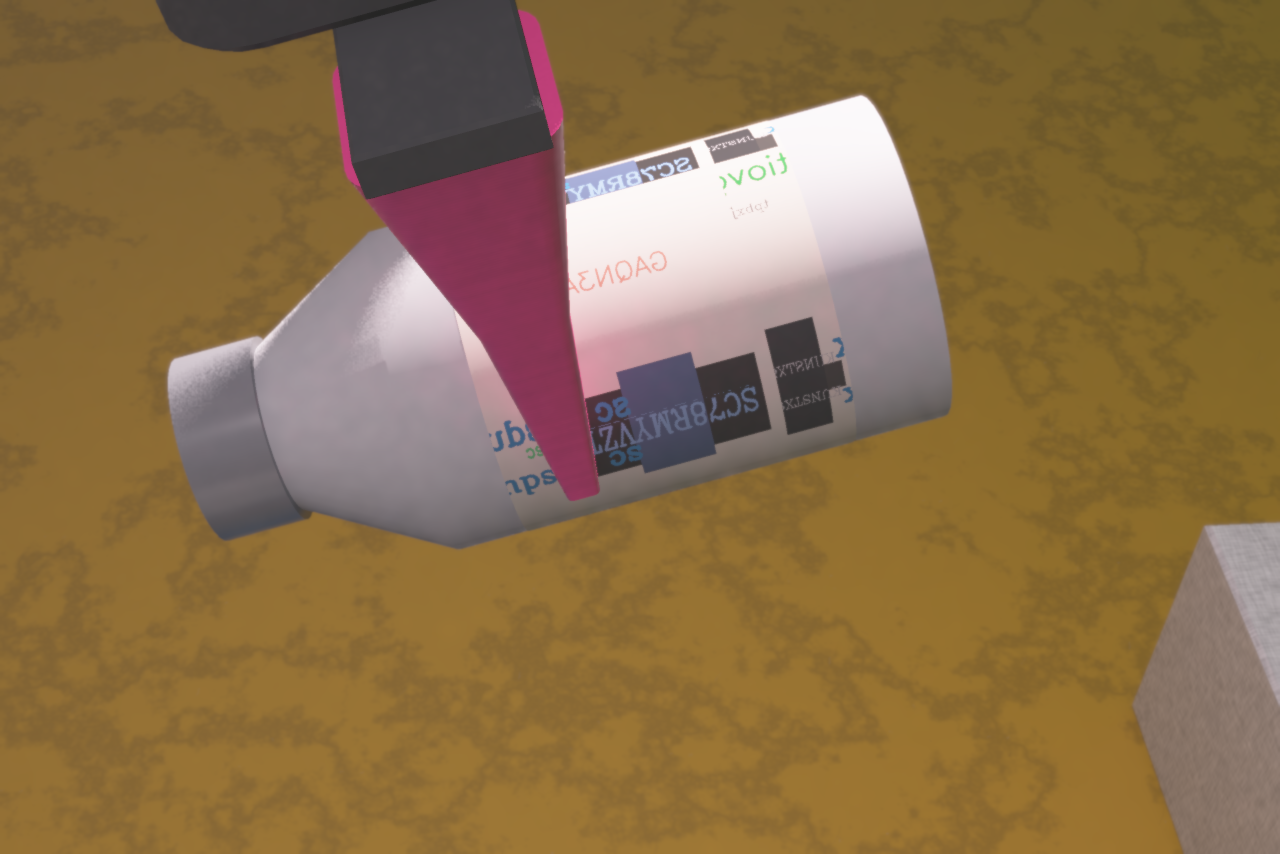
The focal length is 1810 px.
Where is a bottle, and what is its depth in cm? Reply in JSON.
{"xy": [677, 335], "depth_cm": 26.0}
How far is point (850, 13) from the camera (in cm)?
250.2
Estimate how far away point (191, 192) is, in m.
2.160
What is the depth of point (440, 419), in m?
0.261
